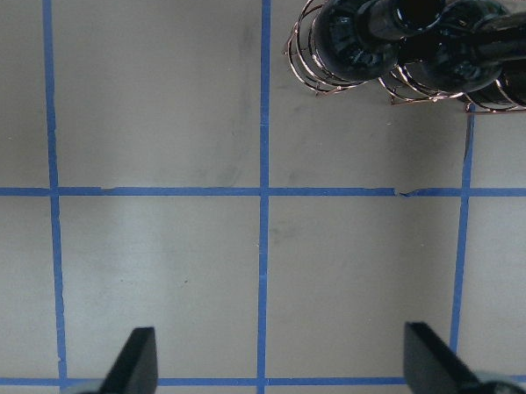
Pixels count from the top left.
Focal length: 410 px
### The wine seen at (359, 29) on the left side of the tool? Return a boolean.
False

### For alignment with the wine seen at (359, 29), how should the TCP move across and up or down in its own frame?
Right by 63 mm, then up by 151 mm

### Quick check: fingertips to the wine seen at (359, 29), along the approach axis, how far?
Roughly 126 mm

